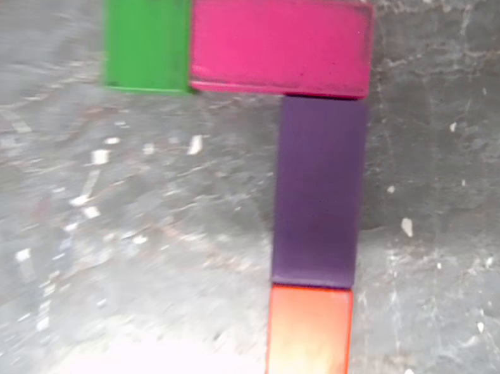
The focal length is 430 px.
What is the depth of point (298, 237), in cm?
14.9
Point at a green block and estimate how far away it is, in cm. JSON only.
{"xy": [149, 19], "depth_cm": 14.3}
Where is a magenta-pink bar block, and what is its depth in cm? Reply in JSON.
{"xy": [275, 46], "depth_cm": 14.2}
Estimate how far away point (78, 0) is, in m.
0.16
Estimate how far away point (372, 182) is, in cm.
16.1
